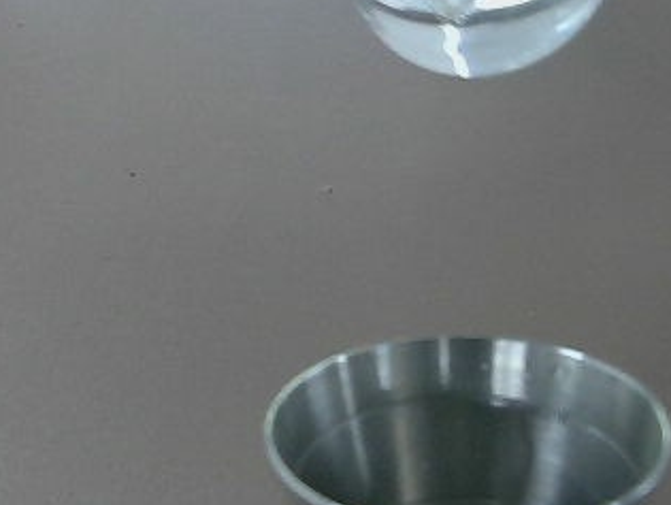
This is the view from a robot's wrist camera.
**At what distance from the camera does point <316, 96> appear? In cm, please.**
Roughly 49.3 cm

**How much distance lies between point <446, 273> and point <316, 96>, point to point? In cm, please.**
Roughly 14.1 cm

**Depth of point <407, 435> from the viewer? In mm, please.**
Roughly 140 mm

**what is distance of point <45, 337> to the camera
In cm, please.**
Roughly 39.6 cm

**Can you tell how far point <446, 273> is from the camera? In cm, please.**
Roughly 39.6 cm

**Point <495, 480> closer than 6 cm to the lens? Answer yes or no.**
No

